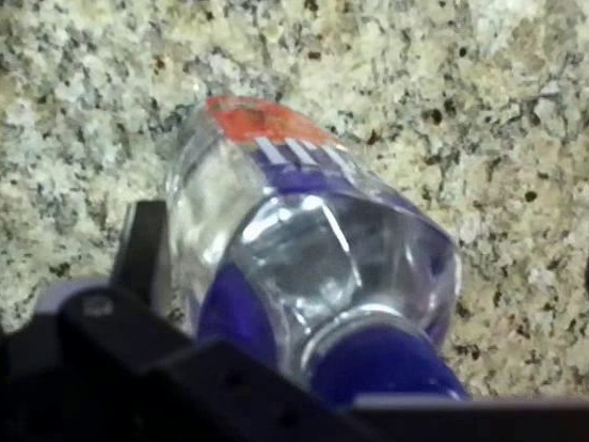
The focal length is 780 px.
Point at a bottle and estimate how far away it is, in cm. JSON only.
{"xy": [316, 267], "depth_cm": 17.7}
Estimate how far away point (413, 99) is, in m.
0.322
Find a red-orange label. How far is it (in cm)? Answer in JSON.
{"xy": [250, 117], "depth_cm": 25.9}
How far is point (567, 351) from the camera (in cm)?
36.9
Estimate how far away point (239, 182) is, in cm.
20.6
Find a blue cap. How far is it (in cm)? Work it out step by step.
Location: (383, 360)
Endpoints: (314, 368), (441, 360)
Span in the image = √((441 − 314)² + (368 − 360)²) = 127 px
Physical span ≈ 2.5 cm
Distance from the camera = focal length × physical span / span in the image = 780 × 2.5 / 127 = 15.4 cm
